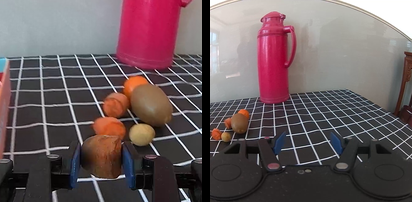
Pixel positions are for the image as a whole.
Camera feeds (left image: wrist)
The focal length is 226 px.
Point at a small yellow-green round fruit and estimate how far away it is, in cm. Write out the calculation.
Location: (141, 134)
Edges: (128, 134), (155, 134)
Size in pixels = 155 − 128 = 27 px
Actual size ≈ 2.8 cm
Distance = focal length × actual size ÷ size in pixels = 226 × 2.8 ÷ 27 = 23.4 cm
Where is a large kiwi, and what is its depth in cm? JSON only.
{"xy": [150, 105], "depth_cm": 26.5}
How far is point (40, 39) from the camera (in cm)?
49.8
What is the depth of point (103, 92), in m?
0.353
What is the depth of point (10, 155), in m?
0.213
